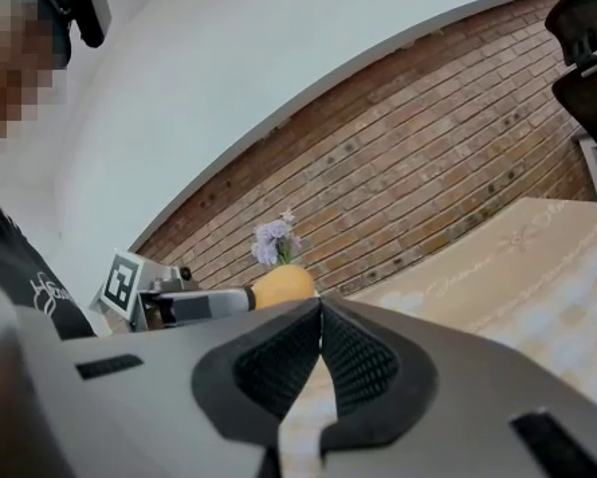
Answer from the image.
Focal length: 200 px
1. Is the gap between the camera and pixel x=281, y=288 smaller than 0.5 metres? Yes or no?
Yes.
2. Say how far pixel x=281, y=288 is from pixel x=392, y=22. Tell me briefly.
The estimated distance from pixel x=392, y=22 to pixel x=281, y=288 is 0.873 metres.
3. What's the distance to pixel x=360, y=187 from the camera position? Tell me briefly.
Pixel x=360, y=187 appears at a camera distance of 0.718 metres.
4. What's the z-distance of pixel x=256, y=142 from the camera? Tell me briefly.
From where the picture was taken, pixel x=256, y=142 is about 0.817 metres away.
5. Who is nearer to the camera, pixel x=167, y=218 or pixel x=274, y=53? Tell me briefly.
Between pixel x=274, y=53 and pixel x=167, y=218, the nearer to the camera turns out to be pixel x=274, y=53.
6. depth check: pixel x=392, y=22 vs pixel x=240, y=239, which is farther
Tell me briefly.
Of the pair pixel x=392, y=22 and pixel x=240, y=239, the one farther out is pixel x=240, y=239.
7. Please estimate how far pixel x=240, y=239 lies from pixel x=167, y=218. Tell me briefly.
In the real scene, pixel x=240, y=239 and pixel x=167, y=218 are separated by 0.465 metres, point to point.
